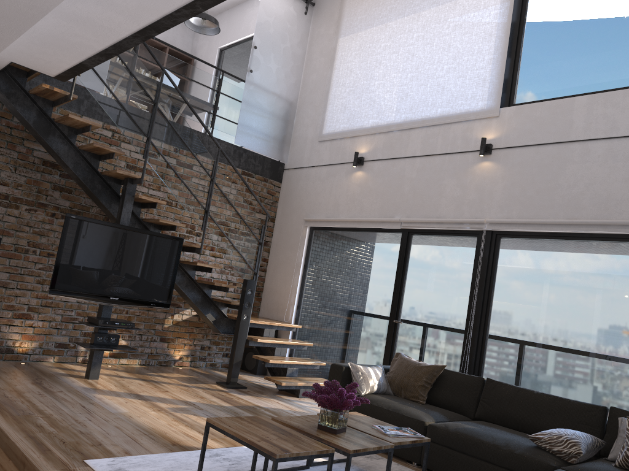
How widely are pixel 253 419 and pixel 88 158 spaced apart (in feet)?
11.3

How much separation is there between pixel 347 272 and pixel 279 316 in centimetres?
126

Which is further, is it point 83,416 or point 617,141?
point 617,141

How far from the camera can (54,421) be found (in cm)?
376

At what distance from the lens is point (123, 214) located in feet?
17.7

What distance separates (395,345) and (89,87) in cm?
402

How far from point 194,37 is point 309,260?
594 centimetres

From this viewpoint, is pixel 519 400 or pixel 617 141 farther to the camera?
pixel 617 141

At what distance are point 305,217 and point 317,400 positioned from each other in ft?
14.0

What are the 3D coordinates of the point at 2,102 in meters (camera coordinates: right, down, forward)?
(-2.88, -1.31, 5.01)

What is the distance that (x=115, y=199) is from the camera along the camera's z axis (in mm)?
5693

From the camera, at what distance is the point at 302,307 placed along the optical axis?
7.12 meters

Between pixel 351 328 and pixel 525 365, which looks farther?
pixel 351 328

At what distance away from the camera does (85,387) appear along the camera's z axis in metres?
4.87

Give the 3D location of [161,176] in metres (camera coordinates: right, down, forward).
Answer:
(-1.54, -0.68, 5.49)

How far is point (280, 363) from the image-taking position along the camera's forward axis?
6063mm

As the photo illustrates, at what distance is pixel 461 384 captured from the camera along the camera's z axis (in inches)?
185

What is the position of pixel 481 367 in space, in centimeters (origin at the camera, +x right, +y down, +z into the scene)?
(159, 118, 519)

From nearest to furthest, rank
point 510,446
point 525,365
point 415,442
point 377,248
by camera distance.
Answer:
point 415,442
point 510,446
point 525,365
point 377,248

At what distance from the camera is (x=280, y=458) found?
2635 mm

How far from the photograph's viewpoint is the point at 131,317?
6.35 m

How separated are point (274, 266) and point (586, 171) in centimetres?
418

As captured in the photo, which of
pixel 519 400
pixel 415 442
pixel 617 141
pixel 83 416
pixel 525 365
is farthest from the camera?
pixel 525 365
